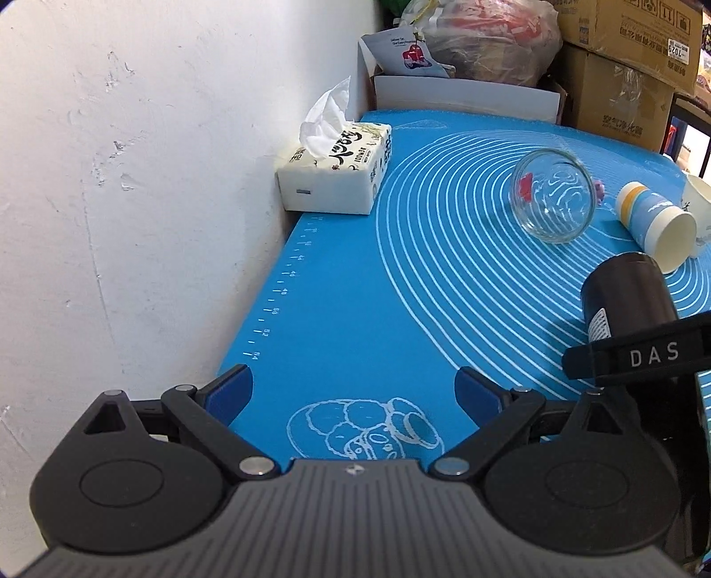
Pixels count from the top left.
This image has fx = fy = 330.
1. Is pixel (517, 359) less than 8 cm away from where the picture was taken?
No.
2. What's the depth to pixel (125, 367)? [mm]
Approximately 142 mm.
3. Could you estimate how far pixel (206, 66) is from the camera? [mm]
Approximately 166 mm.
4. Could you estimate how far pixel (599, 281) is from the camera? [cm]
Approximately 16.3 cm.
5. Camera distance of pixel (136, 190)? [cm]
Approximately 14.0 cm.
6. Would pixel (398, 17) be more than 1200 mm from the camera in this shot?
No.
